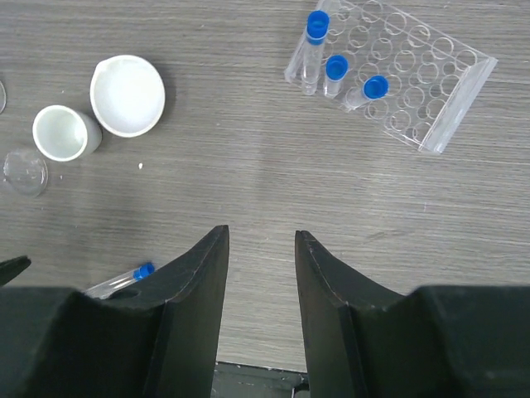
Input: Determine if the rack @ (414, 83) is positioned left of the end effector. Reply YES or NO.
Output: NO
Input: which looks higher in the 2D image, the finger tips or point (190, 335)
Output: the finger tips
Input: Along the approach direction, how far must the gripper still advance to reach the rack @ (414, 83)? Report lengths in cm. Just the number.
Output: 16.0
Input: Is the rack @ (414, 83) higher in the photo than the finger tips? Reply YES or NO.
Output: YES
